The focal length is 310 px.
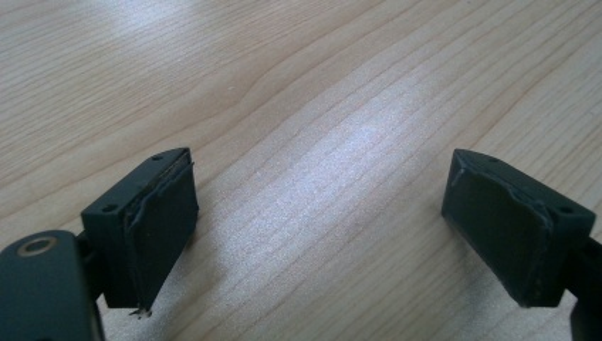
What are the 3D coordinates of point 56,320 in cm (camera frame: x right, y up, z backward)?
(-3.5, -2.1, -4.4)

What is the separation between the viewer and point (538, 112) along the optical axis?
124mm

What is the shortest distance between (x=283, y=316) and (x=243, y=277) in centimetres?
1.7

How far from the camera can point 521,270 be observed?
6.3cm

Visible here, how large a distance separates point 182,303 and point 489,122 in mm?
128

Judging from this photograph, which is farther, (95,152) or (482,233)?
(95,152)

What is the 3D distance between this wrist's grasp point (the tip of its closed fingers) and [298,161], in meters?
0.01

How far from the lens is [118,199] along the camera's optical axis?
63mm

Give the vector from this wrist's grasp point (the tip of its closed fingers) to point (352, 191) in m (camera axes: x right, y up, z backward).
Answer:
(0.008, -0.005, 0.003)

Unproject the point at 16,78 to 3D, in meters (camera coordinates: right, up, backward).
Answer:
(-0.115, 0.037, -0.124)

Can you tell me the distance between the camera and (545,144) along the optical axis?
0.387 feet

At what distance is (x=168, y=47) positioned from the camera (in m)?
0.13

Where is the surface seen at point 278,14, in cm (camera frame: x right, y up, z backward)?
(-1.0, 7.2, -14.2)

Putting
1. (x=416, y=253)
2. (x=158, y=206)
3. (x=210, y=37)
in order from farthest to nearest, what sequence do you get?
1. (x=210, y=37)
2. (x=416, y=253)
3. (x=158, y=206)

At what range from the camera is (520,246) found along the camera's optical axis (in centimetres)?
6.2

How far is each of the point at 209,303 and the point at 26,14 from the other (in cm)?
15.3

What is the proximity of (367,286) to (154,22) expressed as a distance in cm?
14.2

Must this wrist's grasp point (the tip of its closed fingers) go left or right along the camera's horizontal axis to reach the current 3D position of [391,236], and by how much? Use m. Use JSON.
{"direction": "right", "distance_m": 0.020}

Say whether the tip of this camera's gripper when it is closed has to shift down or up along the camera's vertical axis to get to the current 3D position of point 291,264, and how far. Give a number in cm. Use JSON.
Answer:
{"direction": "down", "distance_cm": 2.8}

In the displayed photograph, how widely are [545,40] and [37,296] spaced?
0.20 meters

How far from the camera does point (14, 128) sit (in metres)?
0.12

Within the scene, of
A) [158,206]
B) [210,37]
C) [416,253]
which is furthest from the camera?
[210,37]

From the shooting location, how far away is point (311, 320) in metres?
0.09

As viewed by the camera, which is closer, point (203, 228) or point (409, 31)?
point (203, 228)

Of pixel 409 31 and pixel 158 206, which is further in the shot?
pixel 409 31

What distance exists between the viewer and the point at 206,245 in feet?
0.33

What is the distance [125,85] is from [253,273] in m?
0.09
